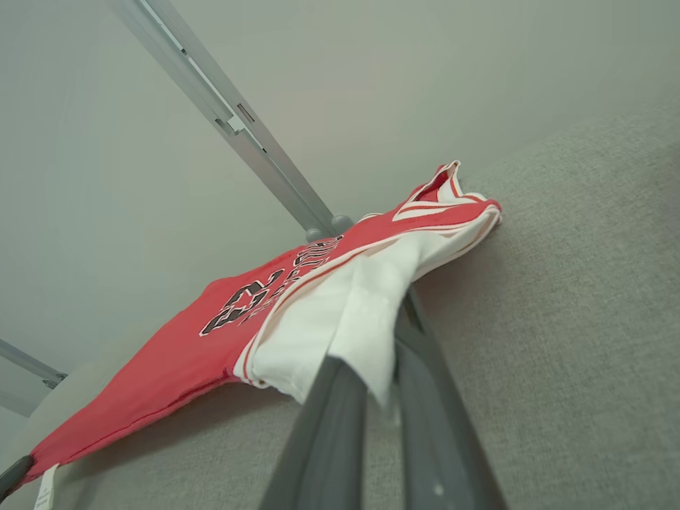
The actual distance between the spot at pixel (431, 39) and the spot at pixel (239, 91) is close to 0.317 m.
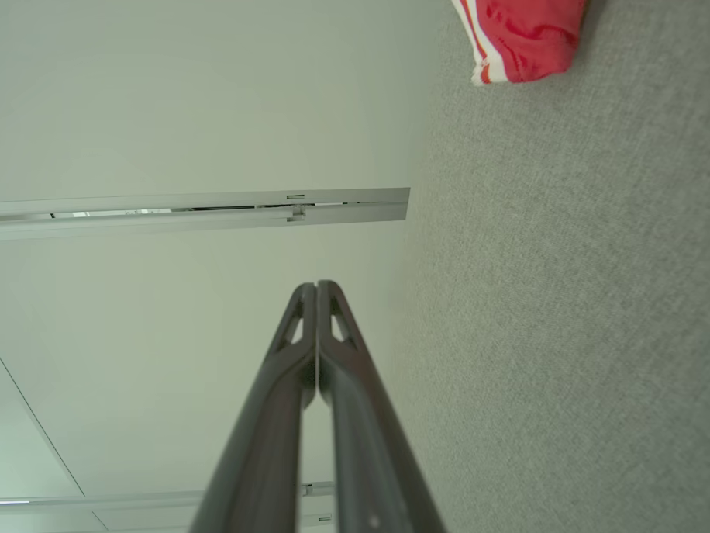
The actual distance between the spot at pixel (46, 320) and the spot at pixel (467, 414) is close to 0.930 m.
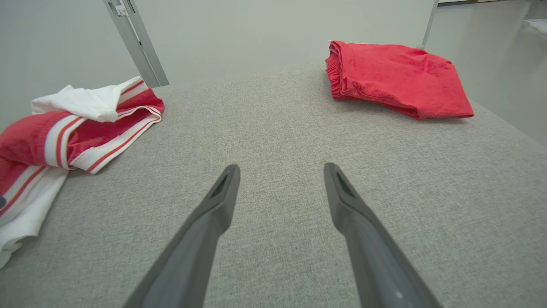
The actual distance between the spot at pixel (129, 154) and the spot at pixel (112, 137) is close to 0.035 m.
